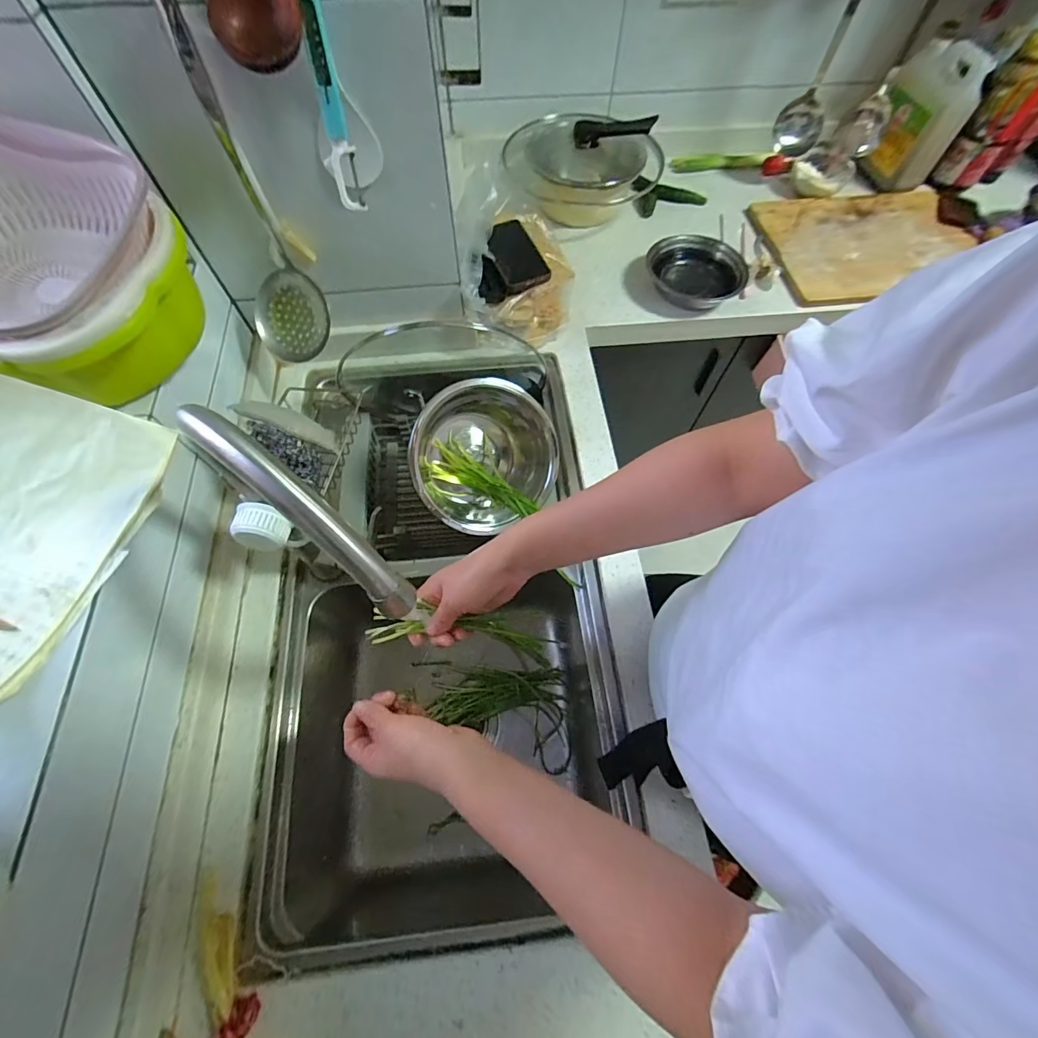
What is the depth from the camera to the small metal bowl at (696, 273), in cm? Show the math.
Opposite edges: (647, 269), (749, 270)
True size across the line of sight ≈ 18.5 cm
Apparent size = √((749 - 647)² + (270 - 269)²) = 102 px
Focal length ≈ 450 px
Distance from the camera = focal length · true size / apparent size = 450 · 18.5 / 102 = 81.6 cm
